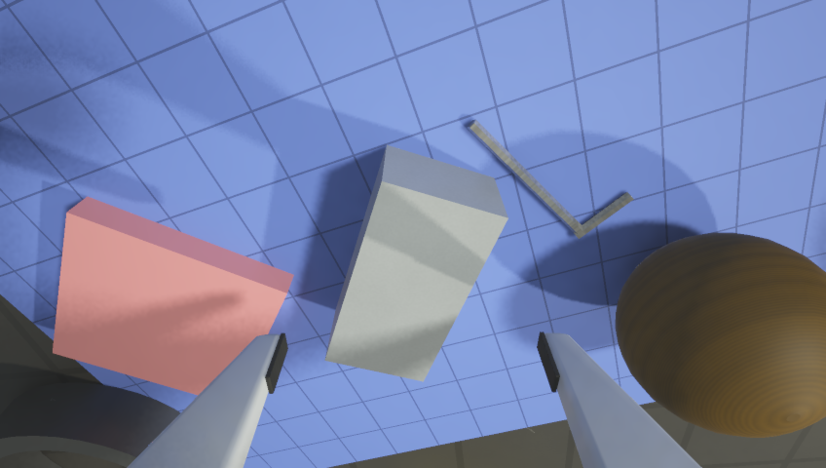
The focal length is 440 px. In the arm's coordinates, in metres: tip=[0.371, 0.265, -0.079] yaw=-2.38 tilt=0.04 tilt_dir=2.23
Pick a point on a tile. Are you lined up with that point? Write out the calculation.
Tile: pixel (158, 298)
Spot straight below the gripper: (412, 301)
Offset right in the picture ≈ -0.085 m
Offset up in the picture ≈ -0.012 m
Picture right, in the arm's axes = (cos(yaw), sin(yaw)) = (cos(-2.38), sin(-2.38)) = (-0.724, -0.690)
Picture up, in the arm's axes = (-sin(yaw), cos(yaw)) = (0.690, -0.724)
Move = offset right * picture right + offset up * picture up = -0.085 * (-0.724, -0.690) + (-0.012) * (0.690, -0.724) = (0.053, 0.067) m
New position = tip + move = (0.371, 0.265) + (0.053, 0.067) = (0.424, 0.332) m
Distance to move = sqrt(0.053^2 + 0.067^2) = 0.085 m
Lined up (within 0.02 m)? 0.085 >= 0.02, so no
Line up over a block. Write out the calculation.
Block: pixel (414, 263)
Spot straight below the gripper: (412, 301)
Offset right in the picture ≈ 0.000 m
Offset up in the picture ≈ 0.013 m
Picture right, in the arm's axes = (cos(yaw), sin(yaw)) = (cos(-2.38), sin(-2.38)) = (-0.724, -0.690)
Picture up, in the arm's axes = (-sin(yaw), cos(yaw)) = (0.690, -0.724)
Move = offset right * picture right + offset up * picture up = 0.000 * (-0.724, -0.690) + 0.013 * (0.690, -0.724) = (0.009, -0.009) m
New position = tip + move = (0.371, 0.265) + (0.009, -0.009) = (0.380, 0.256) m
Distance to move = sqrt(0.009^2 + (-0.009)^2) = 0.013 m
Already lined up (within 0.02 m)? 0.013 < 0.02, so yes
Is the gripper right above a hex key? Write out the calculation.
Hex key: pixel (541, 190)
Spot straight below the gripper: (412, 301)
Offset right in the picture ≈ 0.039 m
Offset up in the picture ≈ 0.025 m
Picture right, in the arm's axes = (cos(yaw), sin(yaw)) = (cos(-2.38), sin(-2.38)) = (-0.724, -0.690)
Picture up, in the arm's axes = (-sin(yaw), cos(yaw)) = (0.690, -0.724)
Move = offset right * picture right + offset up * picture up = 0.039 * (-0.724, -0.690) + 0.025 * (0.690, -0.724) = (-0.011, -0.045) m
New position = tip + move = (0.371, 0.265) + (-0.011, -0.045) = (0.360, 0.220) m
Distance to move = sqrt((-0.011)^2 + (-0.045)^2) = 0.046 m
Lined up (within 0.02 m)? 0.046 >= 0.02, so no
